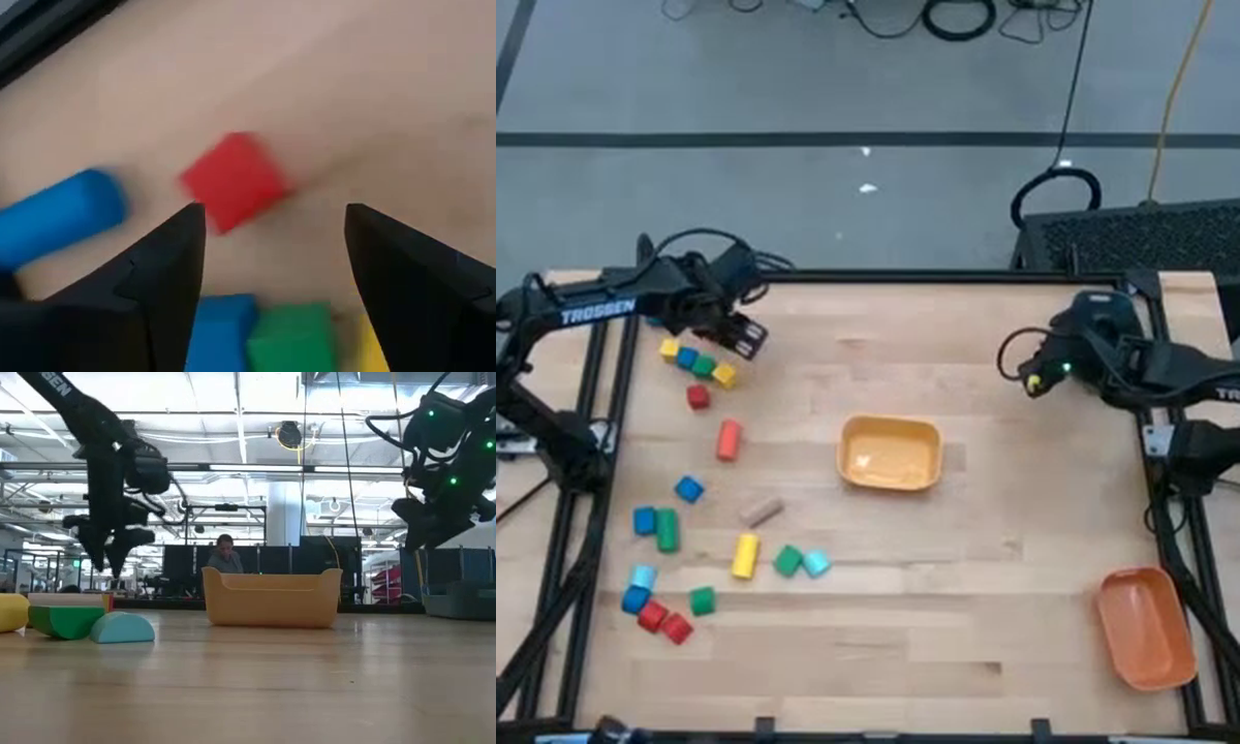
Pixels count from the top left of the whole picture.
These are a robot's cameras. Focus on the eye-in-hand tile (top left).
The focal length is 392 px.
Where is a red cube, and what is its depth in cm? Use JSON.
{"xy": [234, 180], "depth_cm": 14.7}
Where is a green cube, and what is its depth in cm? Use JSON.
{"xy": [294, 332], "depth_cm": 14.5}
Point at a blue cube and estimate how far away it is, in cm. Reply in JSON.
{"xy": [221, 326], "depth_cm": 14.9}
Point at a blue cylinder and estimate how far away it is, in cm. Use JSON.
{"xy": [48, 218], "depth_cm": 17.0}
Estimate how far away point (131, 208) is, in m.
0.19
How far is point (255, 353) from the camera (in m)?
0.14
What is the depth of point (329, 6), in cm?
16.1
